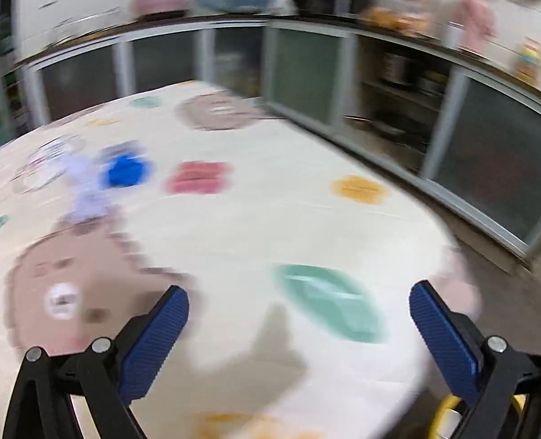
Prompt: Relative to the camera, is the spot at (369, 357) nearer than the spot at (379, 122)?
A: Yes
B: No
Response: A

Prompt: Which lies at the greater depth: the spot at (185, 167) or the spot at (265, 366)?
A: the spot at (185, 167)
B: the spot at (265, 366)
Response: A

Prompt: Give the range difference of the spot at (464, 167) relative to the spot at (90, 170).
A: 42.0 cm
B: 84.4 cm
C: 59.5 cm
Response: C

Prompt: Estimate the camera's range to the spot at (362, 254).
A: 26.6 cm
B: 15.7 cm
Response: A

